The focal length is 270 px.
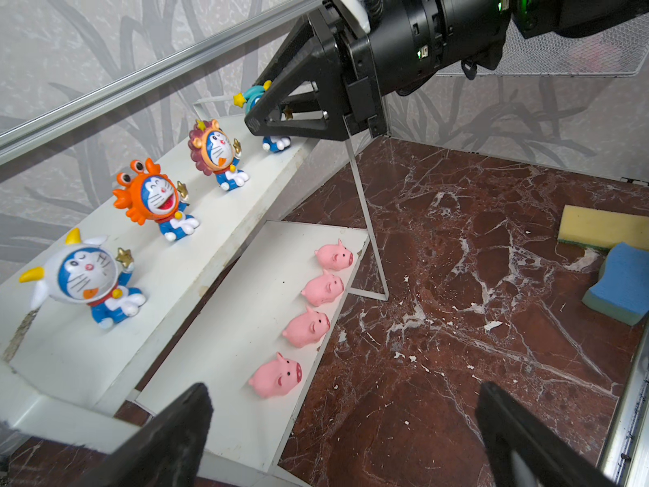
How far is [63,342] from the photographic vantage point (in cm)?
16.6

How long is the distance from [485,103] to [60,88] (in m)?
0.86

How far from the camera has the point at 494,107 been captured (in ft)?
2.17

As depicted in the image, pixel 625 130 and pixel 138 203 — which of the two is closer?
pixel 138 203

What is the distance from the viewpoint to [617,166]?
0.54 m

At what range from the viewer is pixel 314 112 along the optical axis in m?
0.25

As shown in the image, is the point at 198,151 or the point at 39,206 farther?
the point at 39,206

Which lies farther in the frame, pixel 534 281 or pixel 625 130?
pixel 625 130

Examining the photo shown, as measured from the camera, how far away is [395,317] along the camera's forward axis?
47.2cm

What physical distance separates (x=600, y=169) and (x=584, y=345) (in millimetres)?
445

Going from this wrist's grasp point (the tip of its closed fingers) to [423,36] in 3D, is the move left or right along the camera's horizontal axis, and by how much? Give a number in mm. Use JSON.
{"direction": "right", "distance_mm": 62}

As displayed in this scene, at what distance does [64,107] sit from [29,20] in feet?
0.36

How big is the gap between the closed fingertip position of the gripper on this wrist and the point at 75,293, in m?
0.14

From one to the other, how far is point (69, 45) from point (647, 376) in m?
0.92

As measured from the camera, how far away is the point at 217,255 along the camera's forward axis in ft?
0.58

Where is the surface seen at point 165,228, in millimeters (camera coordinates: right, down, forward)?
(-106, -10, 192)

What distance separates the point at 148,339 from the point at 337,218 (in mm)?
577

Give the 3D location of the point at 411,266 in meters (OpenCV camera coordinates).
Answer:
(0.173, 0.043, 0.529)

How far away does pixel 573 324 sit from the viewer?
1.213 feet

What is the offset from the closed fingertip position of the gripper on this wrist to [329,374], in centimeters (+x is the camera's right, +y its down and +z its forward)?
(0.4, 14.9, 35.3)

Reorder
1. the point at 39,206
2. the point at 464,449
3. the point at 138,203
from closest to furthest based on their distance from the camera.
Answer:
the point at 138,203
the point at 464,449
the point at 39,206

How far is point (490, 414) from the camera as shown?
8.3 cm

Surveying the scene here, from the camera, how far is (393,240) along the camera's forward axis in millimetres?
588

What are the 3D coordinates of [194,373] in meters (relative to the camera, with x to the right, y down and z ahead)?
(-0.151, 0.143, 0.335)

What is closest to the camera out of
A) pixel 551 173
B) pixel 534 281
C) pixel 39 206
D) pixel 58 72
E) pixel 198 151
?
pixel 198 151

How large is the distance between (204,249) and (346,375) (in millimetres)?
340

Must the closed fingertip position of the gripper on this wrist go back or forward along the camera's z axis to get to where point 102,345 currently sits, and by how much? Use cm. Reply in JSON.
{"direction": "forward", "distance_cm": 6.0}
